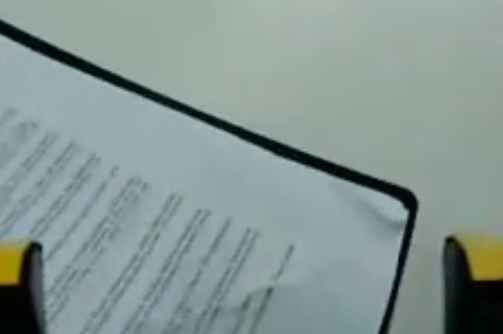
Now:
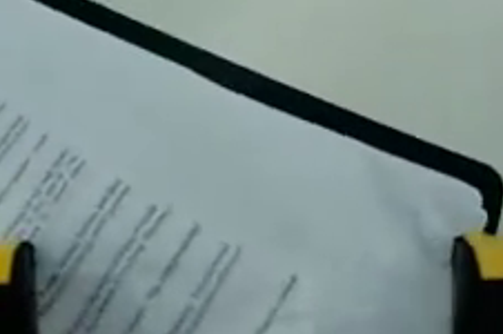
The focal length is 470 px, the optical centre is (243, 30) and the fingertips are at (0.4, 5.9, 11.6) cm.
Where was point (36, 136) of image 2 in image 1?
[109, 167]
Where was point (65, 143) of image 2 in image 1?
[132, 171]
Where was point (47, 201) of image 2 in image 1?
[124, 208]
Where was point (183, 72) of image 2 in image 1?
[194, 123]
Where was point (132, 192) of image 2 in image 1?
[183, 201]
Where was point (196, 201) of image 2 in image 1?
[221, 204]
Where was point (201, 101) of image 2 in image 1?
[209, 146]
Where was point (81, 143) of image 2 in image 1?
[141, 171]
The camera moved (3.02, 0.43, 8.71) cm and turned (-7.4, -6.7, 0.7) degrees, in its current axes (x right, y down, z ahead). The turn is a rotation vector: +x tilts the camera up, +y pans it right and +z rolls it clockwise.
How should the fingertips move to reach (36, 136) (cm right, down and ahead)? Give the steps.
Same point in image 1: (109, 167)
Lens distortion: significant, but it mostly cancels in the depth
With the camera's turn undone = (109, 167) rotated by (7.4, 6.7, -0.7) degrees = (171, 102)
Disparity in x = 171 - 36 = 135 px
Pixels from centre = 171 - 243 = -72 px
Depth = (focal length * move right - pixels from centre * move ahead) / disparity = (470 * 3.02 - (-72) * 8.71) / 135 = (1419.4 - (-627.12)) / 135 = 2046.52 / 135 = 15.2 cm
Right of the camera ~ -7.3 cm
Down from the camera ~ 3.8 cm
Offset = (right, down, depth) - fingertips = (-7.3, 3.8, 15.2) - (0.4, 5.9, 11.6) = (-7.7, -2.1, 3.6) cm
Is that point where the fingertips would close? no
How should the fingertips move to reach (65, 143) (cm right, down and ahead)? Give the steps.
Same point in image 1: (132, 171)
Lens distortion: significant, but it mostly cancels in the depth
With the camera's turn undone = (132, 171) rotated by (7.4, 6.7, -0.7) degrees = (192, 106)
Disparity in x = 192 - 65 = 127 px
Pixels from centre = 192 - 243 = -51 px
Depth = (focal length * move right - pixels from centre * move ahead) / disparity = (470 * 3.02 - (-51) * 8.71) / 127 = (1419.4 - (-444.21)) / 127 = 1863.61 / 127 = 14.7 cm
Right of the camera ~ -6.0 cm
Down from the camera ~ 3.8 cm
Offset = (right, down, depth) - fingertips = (-6.0, 3.8, 14.7) - (0.4, 5.9, 11.6) = (-6.4, -2.1, 3.1) cm
Is that point where the fingertips would close? no
